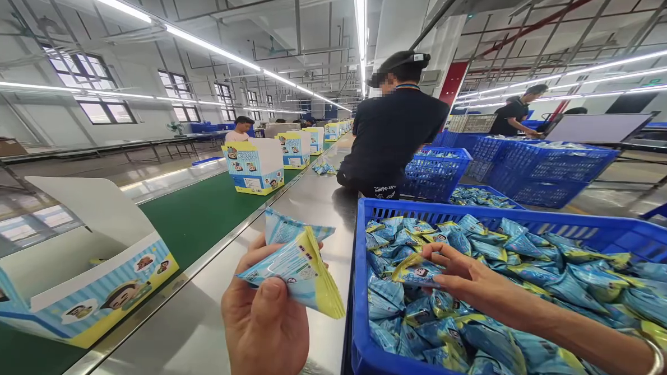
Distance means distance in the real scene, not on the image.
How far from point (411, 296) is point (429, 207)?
12.43 inches

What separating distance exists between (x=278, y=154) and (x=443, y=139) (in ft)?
12.247

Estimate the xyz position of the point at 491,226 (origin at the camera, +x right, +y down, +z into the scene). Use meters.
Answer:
(0.460, 0.152, 0.605)

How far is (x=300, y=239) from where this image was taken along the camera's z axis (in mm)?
137

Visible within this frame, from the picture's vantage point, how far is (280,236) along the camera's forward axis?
0.162 m

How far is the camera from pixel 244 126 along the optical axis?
78.54 inches

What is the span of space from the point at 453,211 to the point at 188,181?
1.463 m

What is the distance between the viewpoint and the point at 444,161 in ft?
3.925

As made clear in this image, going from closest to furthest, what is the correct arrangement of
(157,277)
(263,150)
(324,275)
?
(324,275) < (157,277) < (263,150)

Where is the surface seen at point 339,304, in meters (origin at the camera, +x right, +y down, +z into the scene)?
(0.003, 0.100, 0.118)

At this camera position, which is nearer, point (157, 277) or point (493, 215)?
point (157, 277)

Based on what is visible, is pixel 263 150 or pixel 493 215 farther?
pixel 263 150

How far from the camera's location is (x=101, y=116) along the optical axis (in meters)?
3.426

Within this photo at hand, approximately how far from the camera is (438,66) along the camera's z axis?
1808mm

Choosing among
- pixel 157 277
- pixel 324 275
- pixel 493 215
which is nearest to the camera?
pixel 324 275

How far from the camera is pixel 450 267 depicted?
1.010 ft

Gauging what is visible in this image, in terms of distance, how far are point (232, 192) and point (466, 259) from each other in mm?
1115

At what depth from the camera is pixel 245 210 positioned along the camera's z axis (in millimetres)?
915

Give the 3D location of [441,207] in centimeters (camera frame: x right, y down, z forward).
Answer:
(32.0, 8.0, 59.6)

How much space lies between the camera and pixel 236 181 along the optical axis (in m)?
0.878

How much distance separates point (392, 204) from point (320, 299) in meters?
0.525

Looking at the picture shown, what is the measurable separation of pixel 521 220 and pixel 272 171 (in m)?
0.927

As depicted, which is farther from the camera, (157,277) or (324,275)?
(157,277)
